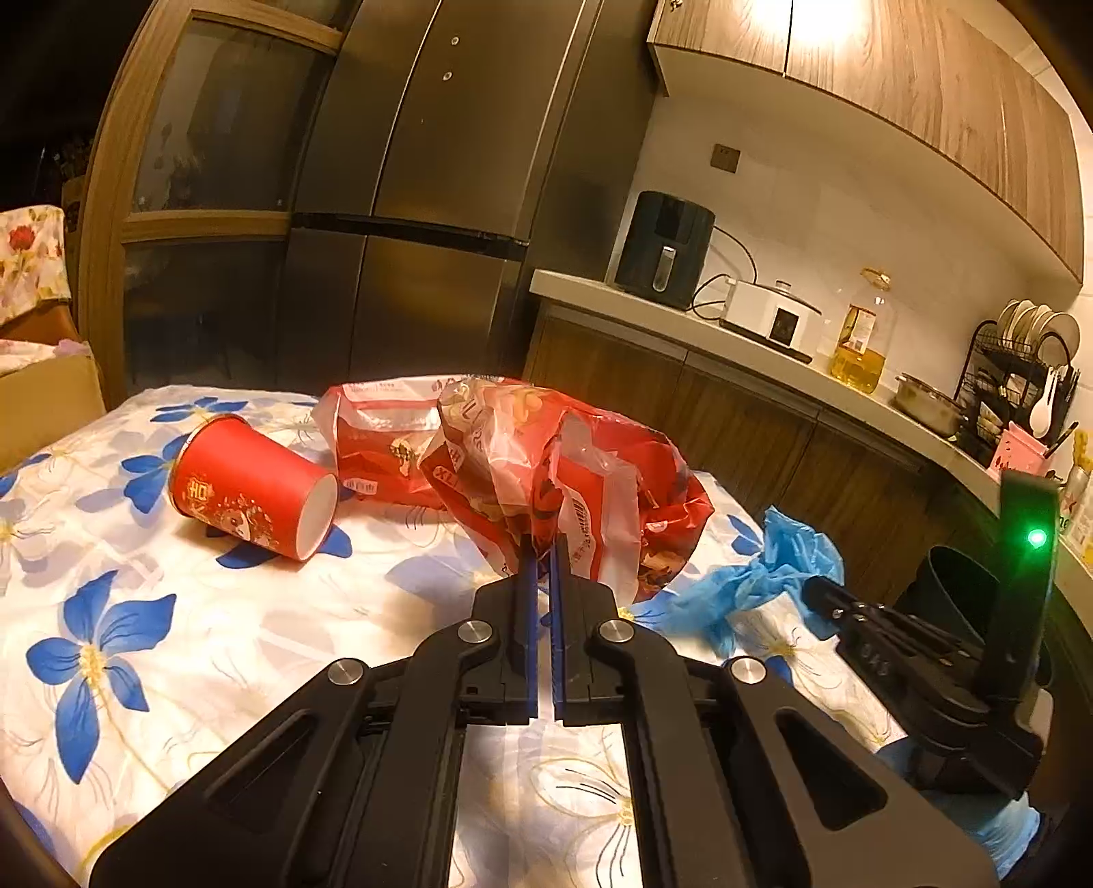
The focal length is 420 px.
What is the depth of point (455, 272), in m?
0.75
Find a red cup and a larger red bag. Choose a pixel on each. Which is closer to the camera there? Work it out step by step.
Red cup: at (233, 479), depth ≈ 17.2 cm
Larger red bag: at (518, 458), depth ≈ 12.5 cm
Compare the depths: 12.5 < 17.2
Closer to the camera: larger red bag
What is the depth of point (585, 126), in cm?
71.8
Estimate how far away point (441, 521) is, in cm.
27.7
